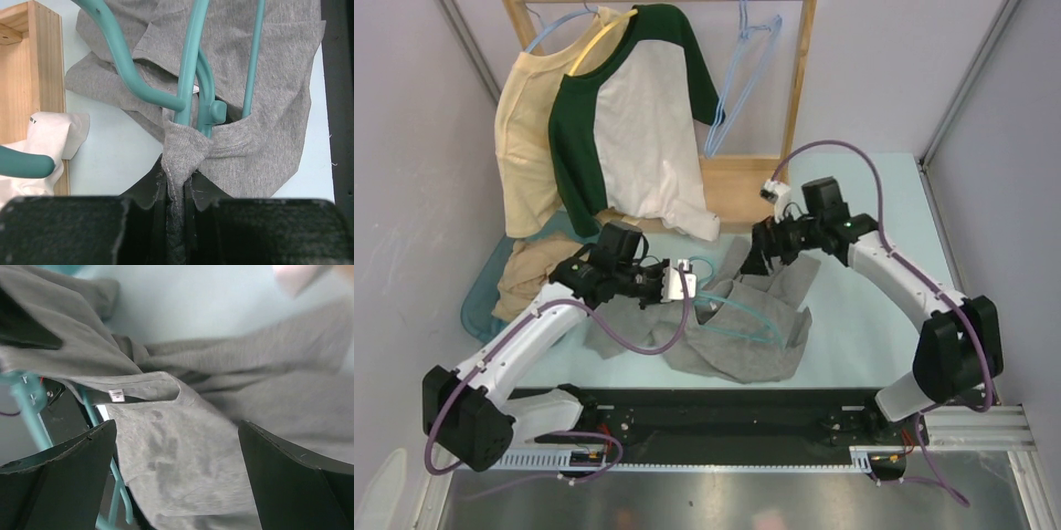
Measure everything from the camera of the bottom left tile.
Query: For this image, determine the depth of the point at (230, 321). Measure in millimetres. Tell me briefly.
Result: The depth at the point at (230, 321) is 309 millimetres.
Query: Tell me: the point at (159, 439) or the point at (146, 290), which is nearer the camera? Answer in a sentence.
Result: Of the two, the point at (159, 439) and the point at (146, 290), the one nearest the camera is the point at (159, 439).
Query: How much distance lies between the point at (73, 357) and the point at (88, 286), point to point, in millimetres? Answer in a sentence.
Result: The distance separating the point at (73, 357) and the point at (88, 286) is roughly 178 millimetres.
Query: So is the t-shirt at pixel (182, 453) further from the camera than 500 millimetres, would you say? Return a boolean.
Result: False
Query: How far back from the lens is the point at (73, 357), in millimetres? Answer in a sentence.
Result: Seen from the camera, the point at (73, 357) lies at a depth of 208 millimetres.
